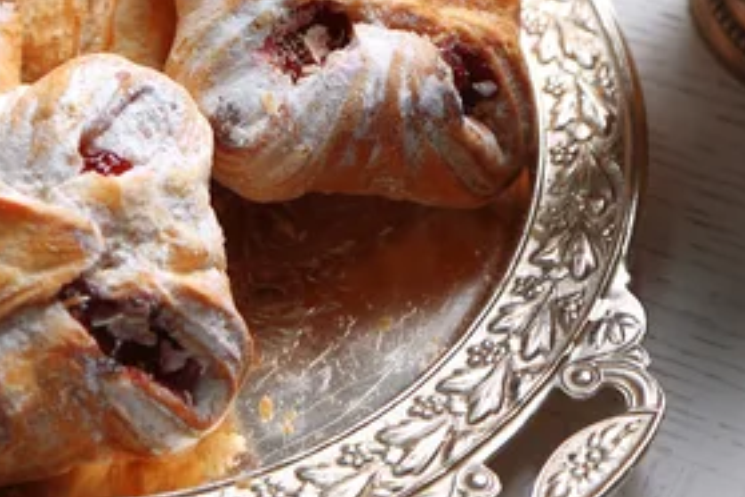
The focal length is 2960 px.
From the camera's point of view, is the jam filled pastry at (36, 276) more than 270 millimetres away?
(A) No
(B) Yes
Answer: (B)
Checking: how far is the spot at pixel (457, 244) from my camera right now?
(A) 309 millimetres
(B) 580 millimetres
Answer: (B)
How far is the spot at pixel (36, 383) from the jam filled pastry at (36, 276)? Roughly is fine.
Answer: 19 millimetres
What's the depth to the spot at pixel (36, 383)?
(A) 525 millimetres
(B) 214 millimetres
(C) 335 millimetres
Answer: (A)
